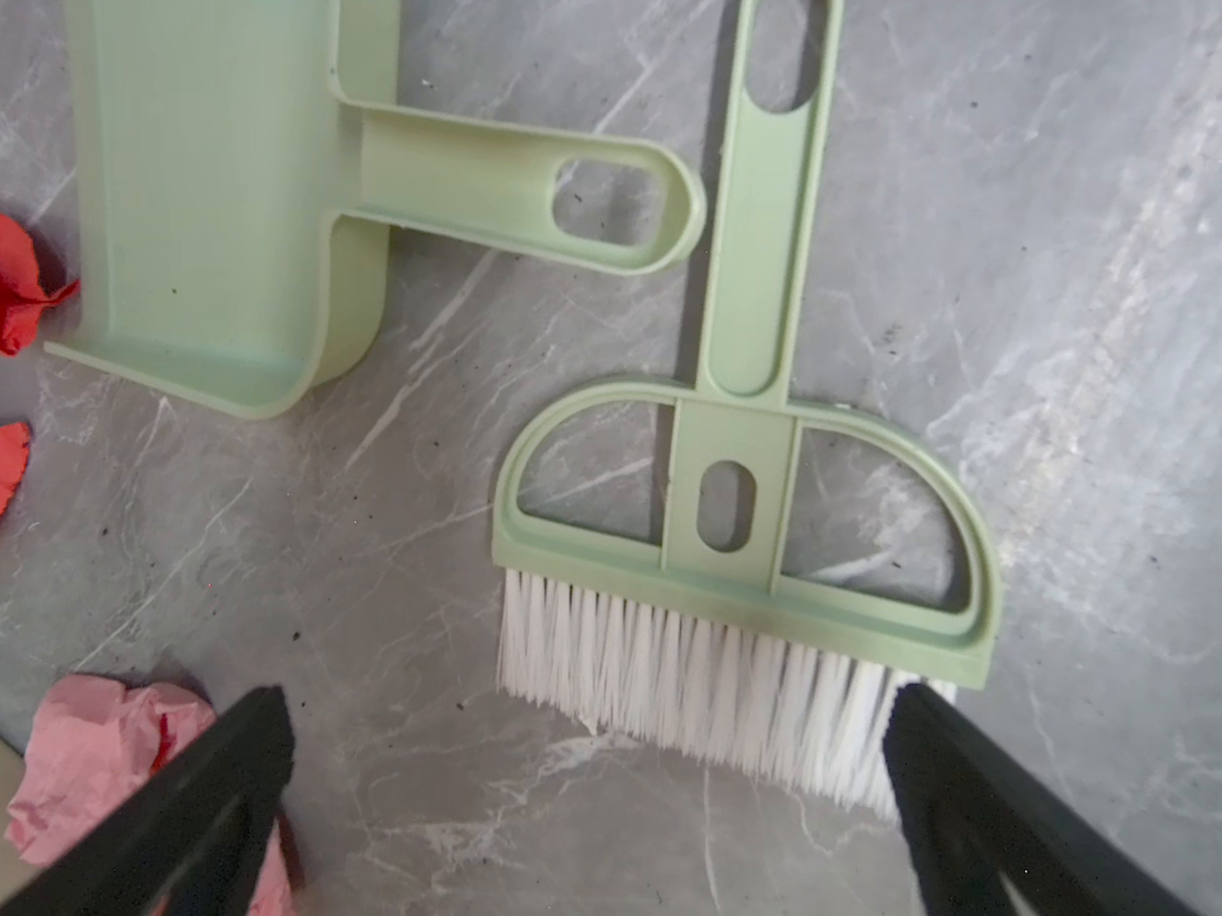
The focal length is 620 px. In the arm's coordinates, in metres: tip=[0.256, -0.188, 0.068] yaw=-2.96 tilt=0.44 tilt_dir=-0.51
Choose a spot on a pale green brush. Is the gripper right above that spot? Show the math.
Pale green brush: at (728, 440)
Spot straight below the gripper: (667, 551)
Gap right in the picture ~ 0.013 m
Gap up in the picture ~ 0.027 m
Picture right, in the arm's axes = (cos(yaw), sin(yaw)) = (cos(-2.96), sin(-2.96)) = (-0.984, -0.181)
Picture up, in the arm's axes = (-sin(yaw), cos(yaw)) = (0.181, -0.984)
Move = gap right * picture right + gap up * picture up = 0.013 * (-0.984, -0.181) + 0.027 * (0.181, -0.984) = (-0.008, -0.029) m
New position = tip + move = (0.256, -0.188) + (-0.008, -0.029) = (0.248, -0.217) m
Distance to move = sqrt((-0.008)**2 + (-0.029)**2) = 0.030 m
Lined up (within 0.02 m)? 0.030 >= 0.02, so no
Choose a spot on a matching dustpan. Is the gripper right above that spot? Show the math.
Matching dustpan: at (188, 114)
Spot straight below the gripper: (667, 551)
Gap right in the picture ~ -0.130 m
Gap up in the picture ~ 0.098 m
Picture right, in the arm's axes = (cos(yaw), sin(yaw)) = (cos(-2.96), sin(-2.96)) = (-0.984, -0.181)
Picture up, in the arm's axes = (-sin(yaw), cos(yaw)) = (0.181, -0.984)
Move = gap right * picture right + gap up * picture up = -0.130 * (-0.984, -0.181) + 0.098 * (0.181, -0.984) = (0.146, -0.073) m
New position = tip + move = (0.256, -0.188) + (0.146, -0.073) = (0.402, -0.261) m
Distance to move = sqrt(0.146**2 + (-0.073)**2) = 0.163 m
Lined up (within 0.02 m)? 0.163 >= 0.02, so no
